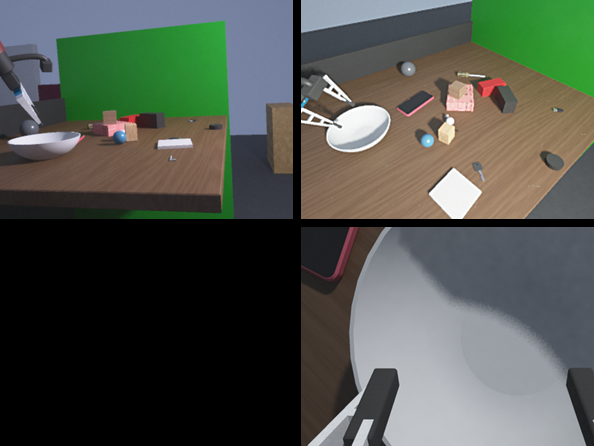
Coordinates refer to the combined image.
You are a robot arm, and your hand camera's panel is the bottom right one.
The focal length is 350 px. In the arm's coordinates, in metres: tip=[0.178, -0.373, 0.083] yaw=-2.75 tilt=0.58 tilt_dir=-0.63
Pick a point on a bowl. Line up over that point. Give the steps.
Bowl: pixel (512, 330)
Spot straight below the gripper: (531, 354)
Offset right in the picture ≈ -0.012 m
Offset up in the picture ≈ 0.016 m
Picture right, in the arm's axes = (cos(yaw), sin(yaw)) = (cos(-2.75), sin(-2.75)) = (-0.924, -0.382)
Picture up, in the arm's axes = (-sin(yaw), cos(yaw)) = (0.382, -0.924)
Move = offset right × picture right + offset up × picture up = -0.012 × (-0.924, -0.382) + 0.016 × (0.382, -0.924) = (0.017, -0.010) m
New position = tip + move = (0.178, -0.373) + (0.017, -0.010) = (0.195, -0.383) m
Length of the move = √(0.017² + (-0.010)²) = 0.01972 m
Lined up before the move (within 0.02 m)? 0.01972 < 0.02, so yes
